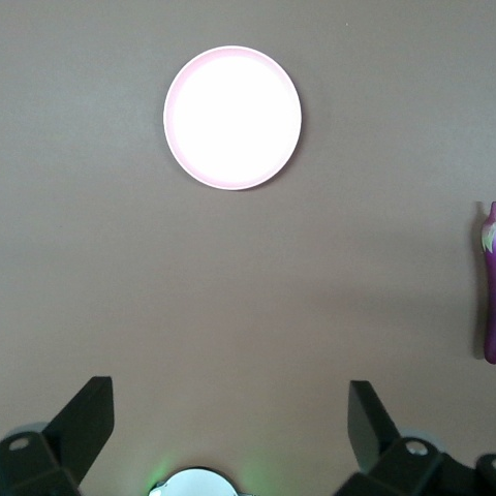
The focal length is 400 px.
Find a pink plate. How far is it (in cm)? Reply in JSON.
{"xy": [230, 109], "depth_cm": 58.1}
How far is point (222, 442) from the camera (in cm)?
70.8
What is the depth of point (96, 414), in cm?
13.7
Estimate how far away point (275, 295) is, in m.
0.645
